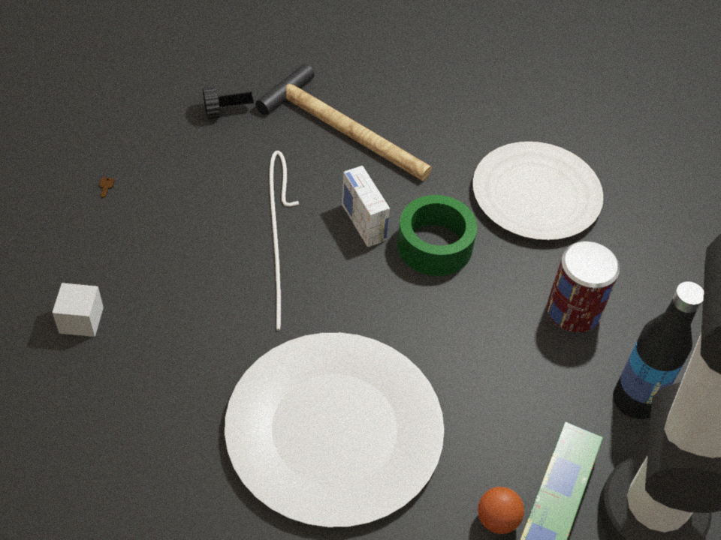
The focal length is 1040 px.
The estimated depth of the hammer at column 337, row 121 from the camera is 1.57 m.
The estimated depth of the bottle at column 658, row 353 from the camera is 1.20 m.
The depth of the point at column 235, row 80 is 1.65 m.
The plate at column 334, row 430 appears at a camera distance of 1.27 m.
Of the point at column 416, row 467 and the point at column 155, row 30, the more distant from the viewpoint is the point at column 155, row 30.
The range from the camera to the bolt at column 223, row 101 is 1.58 m.
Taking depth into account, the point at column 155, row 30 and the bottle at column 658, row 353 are 0.99 m apart.
